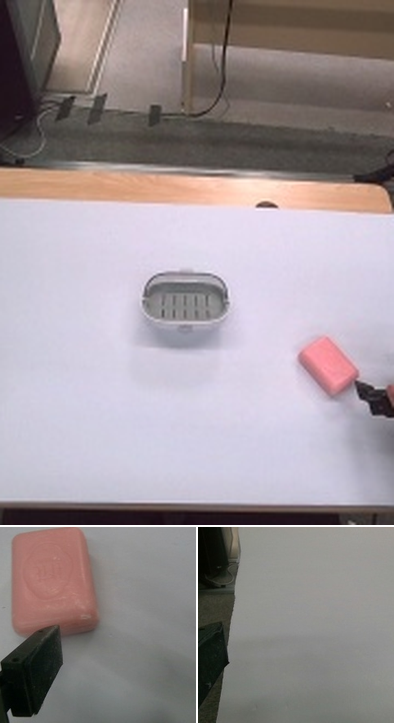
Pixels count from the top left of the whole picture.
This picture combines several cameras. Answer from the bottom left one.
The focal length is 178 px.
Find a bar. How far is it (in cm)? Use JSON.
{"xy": [52, 579], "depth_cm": 11.1}
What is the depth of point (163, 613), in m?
0.13
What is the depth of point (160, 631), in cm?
12.8
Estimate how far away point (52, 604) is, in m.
0.11
